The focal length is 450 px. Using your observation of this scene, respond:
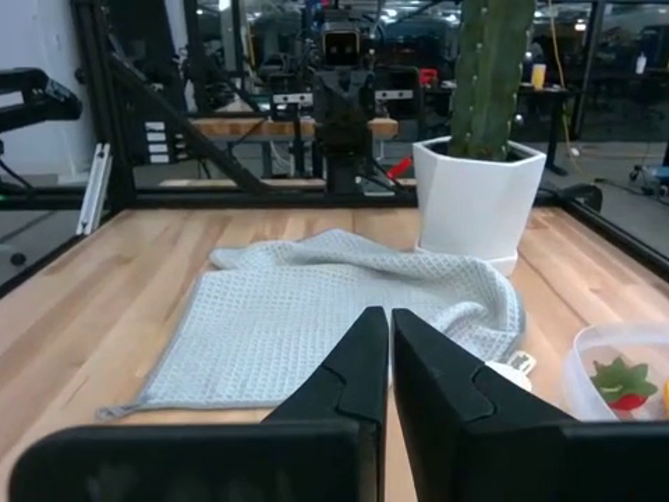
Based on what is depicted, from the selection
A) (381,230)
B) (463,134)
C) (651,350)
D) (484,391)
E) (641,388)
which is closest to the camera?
(484,391)

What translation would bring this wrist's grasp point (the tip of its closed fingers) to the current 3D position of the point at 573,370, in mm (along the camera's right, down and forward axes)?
(139, 59, 176)

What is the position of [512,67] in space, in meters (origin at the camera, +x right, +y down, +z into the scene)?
(0.175, -0.180, 0.434)

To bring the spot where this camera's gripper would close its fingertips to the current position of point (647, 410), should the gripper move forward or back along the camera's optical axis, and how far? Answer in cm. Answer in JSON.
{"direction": "forward", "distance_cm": 19.7}

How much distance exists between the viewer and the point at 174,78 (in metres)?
2.089

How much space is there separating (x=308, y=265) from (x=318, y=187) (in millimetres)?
283

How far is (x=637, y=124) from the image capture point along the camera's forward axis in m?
4.501

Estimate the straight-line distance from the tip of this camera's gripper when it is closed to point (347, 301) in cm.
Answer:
34.8

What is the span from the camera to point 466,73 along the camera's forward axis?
45.1 cm

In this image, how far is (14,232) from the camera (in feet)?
9.426

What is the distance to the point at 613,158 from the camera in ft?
14.732

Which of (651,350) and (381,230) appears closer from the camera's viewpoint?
(651,350)

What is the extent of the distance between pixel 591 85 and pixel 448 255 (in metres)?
4.962

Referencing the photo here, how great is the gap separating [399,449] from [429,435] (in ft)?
0.782

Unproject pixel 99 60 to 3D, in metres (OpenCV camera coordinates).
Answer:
(-0.336, -0.273, 0.659)

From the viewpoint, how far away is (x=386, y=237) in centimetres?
62.7

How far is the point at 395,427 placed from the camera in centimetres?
30.5

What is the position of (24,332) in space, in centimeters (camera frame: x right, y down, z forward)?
(-28.2, 7.4, 42.3)

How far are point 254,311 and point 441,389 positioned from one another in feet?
1.275

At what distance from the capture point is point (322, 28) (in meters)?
0.564

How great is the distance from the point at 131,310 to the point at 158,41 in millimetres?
2009

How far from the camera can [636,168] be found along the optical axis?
12.484 feet

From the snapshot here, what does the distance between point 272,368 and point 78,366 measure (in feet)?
0.521

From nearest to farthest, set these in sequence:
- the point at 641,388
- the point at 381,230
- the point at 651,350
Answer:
the point at 641,388
the point at 651,350
the point at 381,230

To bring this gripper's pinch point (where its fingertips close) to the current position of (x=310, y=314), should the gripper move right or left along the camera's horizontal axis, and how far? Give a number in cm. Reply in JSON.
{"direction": "left", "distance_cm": 3.8}

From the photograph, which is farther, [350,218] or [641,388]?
[350,218]
